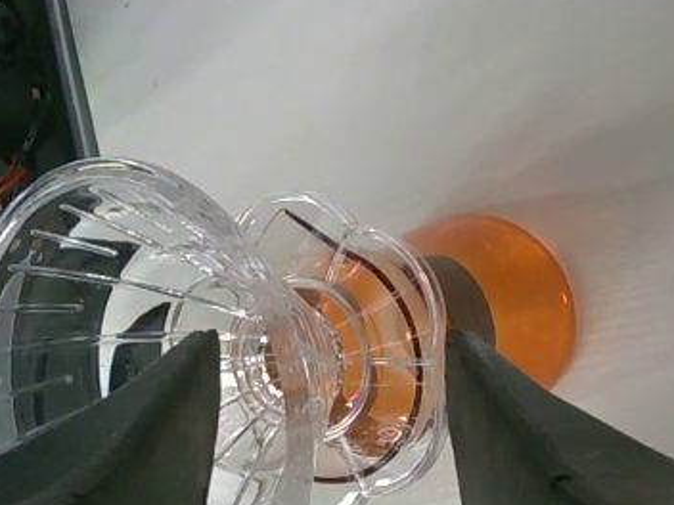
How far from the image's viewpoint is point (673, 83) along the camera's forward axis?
285 millimetres

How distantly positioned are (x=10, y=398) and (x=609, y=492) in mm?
160

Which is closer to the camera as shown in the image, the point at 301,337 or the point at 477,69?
the point at 301,337

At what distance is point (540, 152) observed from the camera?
31.3cm

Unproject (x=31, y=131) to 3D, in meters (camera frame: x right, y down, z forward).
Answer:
(-0.187, -0.074, 0.457)

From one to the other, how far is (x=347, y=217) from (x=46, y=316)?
19.5 centimetres

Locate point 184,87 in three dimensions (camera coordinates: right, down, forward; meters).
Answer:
(-0.085, -0.092, 0.417)

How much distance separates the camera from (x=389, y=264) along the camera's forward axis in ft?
0.674

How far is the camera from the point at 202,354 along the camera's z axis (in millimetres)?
128

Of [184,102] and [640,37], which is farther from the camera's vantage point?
[184,102]

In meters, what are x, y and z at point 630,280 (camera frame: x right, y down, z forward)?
(0.116, 0.011, 0.295)

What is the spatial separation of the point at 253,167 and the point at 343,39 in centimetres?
8.1

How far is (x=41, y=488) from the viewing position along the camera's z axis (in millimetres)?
73

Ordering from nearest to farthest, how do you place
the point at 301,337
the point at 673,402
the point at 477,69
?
the point at 301,337 < the point at 673,402 < the point at 477,69

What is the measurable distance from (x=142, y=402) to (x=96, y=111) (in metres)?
0.388

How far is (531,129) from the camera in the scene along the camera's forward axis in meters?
0.315

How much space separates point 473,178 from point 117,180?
0.662ft

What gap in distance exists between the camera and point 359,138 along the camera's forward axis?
35.9 centimetres

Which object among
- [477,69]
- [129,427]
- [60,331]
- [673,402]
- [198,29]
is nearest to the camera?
[129,427]

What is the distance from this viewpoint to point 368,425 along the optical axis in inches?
8.15

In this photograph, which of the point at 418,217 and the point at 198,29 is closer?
the point at 418,217

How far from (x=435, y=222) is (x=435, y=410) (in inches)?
5.78

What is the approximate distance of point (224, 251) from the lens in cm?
14.9
